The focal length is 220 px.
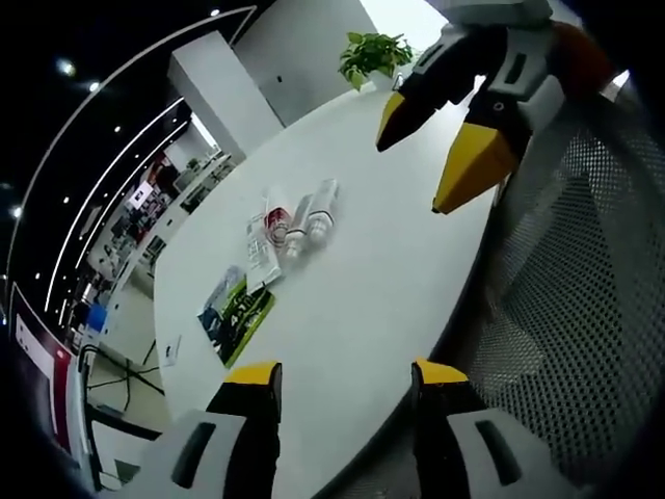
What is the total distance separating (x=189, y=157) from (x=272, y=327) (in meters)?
6.309

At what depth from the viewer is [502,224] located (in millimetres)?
175

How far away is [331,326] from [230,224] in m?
0.415

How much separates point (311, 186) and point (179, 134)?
20.626 feet

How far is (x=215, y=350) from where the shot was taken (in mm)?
241

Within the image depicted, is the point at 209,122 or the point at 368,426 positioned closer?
the point at 368,426

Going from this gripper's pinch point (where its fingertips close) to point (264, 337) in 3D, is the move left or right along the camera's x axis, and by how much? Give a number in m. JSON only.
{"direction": "left", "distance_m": 0.084}

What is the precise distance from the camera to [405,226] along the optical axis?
0.235m

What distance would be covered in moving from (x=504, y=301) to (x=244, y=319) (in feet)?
0.920

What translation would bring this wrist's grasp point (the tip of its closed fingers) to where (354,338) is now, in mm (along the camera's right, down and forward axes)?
(13, 15, 58)

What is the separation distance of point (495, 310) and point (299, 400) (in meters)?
0.179

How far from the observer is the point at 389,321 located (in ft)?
0.584

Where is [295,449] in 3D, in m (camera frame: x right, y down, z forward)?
(-0.039, 0.157, 0.132)

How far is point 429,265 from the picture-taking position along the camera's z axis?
19.3 centimetres

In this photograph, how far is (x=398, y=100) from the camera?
4.75 inches

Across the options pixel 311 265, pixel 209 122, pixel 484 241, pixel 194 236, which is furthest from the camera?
pixel 209 122

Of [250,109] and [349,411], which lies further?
[250,109]

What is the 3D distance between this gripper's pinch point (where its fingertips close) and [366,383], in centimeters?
5.6

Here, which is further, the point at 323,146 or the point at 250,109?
the point at 250,109

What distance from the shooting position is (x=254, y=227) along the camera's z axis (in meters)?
0.352

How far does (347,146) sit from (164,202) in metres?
4.974

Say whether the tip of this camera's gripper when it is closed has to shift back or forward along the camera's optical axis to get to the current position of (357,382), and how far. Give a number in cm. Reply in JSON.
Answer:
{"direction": "forward", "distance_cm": 3.2}

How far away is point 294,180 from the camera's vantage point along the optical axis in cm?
45.6

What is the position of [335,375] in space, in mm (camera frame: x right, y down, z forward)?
(-6, 94, 166)

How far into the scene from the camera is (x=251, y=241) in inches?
13.07

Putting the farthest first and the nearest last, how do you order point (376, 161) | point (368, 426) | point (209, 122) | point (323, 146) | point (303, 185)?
point (209, 122) → point (323, 146) → point (303, 185) → point (376, 161) → point (368, 426)

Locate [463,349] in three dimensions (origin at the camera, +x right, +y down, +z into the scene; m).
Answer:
(0.090, 0.065, 0.136)
